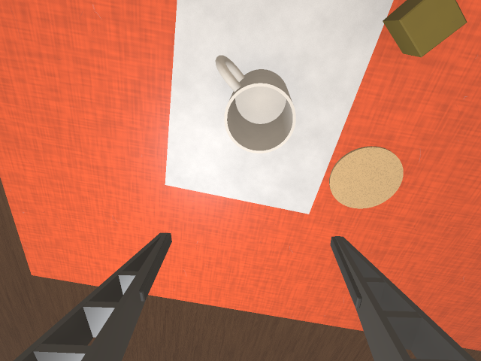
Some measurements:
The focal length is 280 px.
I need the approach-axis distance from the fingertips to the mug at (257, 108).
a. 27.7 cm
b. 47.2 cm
a. 27.7 cm
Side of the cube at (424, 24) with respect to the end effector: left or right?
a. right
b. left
a. right
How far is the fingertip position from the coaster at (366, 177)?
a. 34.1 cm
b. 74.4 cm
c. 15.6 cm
a. 34.1 cm
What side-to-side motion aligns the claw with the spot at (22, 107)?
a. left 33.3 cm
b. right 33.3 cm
a. left 33.3 cm
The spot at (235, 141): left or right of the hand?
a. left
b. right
a. left
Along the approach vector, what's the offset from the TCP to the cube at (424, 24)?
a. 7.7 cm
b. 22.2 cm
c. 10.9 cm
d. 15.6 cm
b. 22.2 cm
